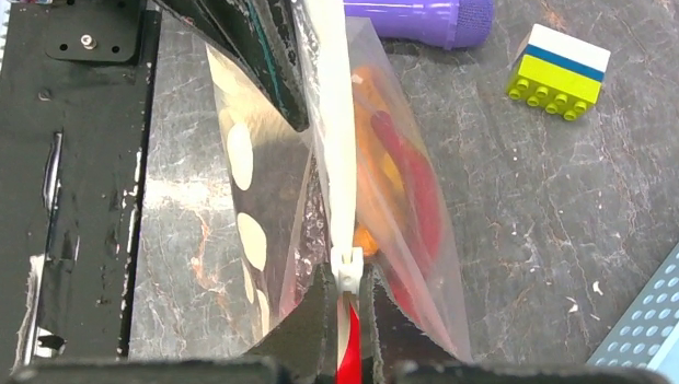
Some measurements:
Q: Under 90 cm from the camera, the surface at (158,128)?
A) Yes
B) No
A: A
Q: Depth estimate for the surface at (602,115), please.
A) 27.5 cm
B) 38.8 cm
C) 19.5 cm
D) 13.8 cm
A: B
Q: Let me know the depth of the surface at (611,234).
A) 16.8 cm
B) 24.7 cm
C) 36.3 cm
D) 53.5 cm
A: C
